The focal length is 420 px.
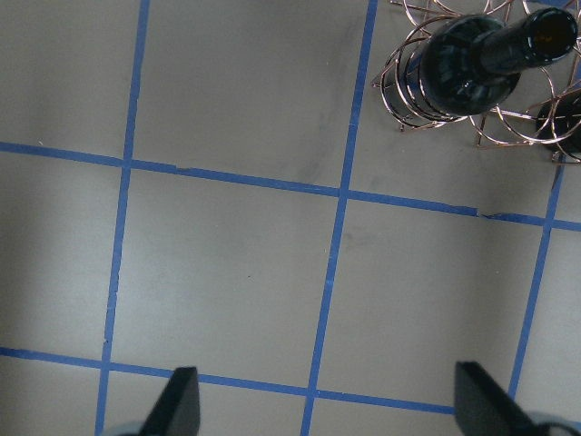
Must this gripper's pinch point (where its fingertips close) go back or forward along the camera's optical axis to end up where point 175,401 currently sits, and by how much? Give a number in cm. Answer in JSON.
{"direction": "back", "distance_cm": 4.0}

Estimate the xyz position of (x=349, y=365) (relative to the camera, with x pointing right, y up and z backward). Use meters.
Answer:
(0.063, -0.177, -0.495)

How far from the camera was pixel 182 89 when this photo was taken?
1.505ft

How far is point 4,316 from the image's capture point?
0.48 meters

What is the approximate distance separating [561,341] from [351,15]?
1.464 feet

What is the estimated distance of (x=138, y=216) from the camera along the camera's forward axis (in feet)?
1.55

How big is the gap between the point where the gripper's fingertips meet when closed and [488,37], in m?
0.23

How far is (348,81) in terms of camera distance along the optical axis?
46.0 cm

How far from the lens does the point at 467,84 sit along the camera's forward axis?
294 mm

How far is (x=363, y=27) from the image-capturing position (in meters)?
0.45

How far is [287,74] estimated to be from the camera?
1.503 ft

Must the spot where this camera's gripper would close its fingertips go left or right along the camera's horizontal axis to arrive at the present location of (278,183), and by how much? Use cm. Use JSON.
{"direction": "left", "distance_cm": 3.0}

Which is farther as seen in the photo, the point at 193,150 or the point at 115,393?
the point at 115,393

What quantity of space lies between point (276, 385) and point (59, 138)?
0.37 m

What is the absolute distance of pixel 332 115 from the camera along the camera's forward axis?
0.46 metres

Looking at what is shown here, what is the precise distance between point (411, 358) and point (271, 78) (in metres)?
0.36

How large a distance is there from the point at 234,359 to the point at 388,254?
21.7 cm

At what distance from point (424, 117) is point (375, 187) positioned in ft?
0.41

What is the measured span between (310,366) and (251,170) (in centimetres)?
23.9

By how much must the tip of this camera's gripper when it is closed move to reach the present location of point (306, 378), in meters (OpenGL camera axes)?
(0.002, -0.132, -0.336)

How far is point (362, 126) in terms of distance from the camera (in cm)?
46.5

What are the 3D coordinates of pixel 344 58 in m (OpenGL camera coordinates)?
(0.053, 0.171, -0.457)

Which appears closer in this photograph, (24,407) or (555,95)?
(555,95)

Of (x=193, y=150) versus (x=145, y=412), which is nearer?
(x=193, y=150)

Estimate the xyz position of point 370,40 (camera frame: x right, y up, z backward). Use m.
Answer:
(0.081, 0.190, -0.455)
